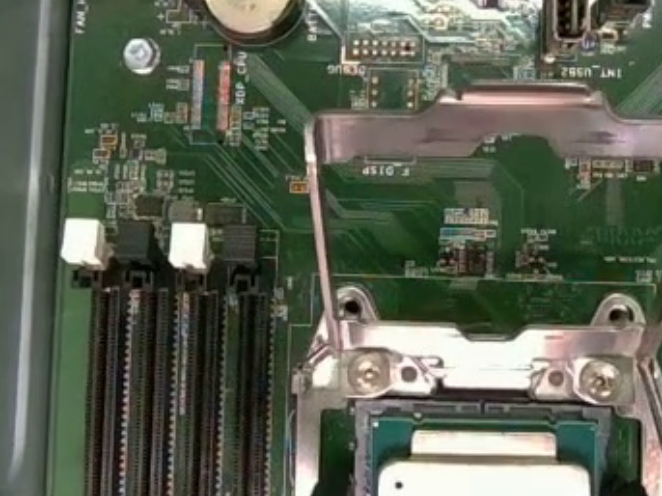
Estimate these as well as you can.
> Give me the range from the camera to point column 116, row 192. I need it in cm.
Point column 116, row 192 sits about 16.7 cm away.
> distance from point column 110, row 55 to point column 240, row 402? I need it in cm.
About 7.9 cm, straight-line.
> Check: point column 110, row 55 nearer than 7.5 cm to camera? (Y/N)
N
> Give me the depth of point column 325, row 392. I need it in cm.
Roughly 15.9 cm from the viewpoint.
> What is the depth value of point column 385, row 309? I need it in cm.
Depth: 15.9 cm.
